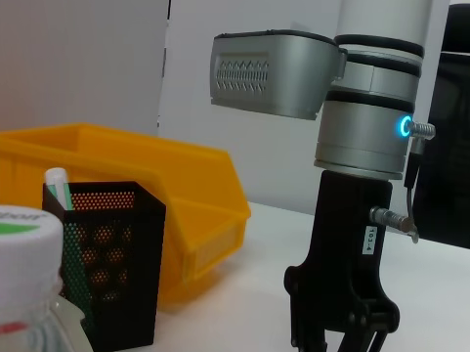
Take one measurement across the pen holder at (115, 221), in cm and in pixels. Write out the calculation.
Physical size ~ 12.8 cm
Edge pixels: (103, 183), (108, 351)
Apparent size = sqrt((108 - 103)**2 + (351 - 183)**2) = 168 px
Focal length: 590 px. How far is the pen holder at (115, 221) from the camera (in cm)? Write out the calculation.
Depth = focal length * physical size / apparent size = 590 * 12.8 / 168 = 45.0 cm
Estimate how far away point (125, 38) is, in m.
0.792
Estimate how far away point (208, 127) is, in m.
0.902
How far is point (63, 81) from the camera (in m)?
0.692
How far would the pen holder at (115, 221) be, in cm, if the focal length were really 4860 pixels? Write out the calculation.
Depth = focal length * physical size / apparent size = 4860 * 12.8 / 168 = 370.3 cm
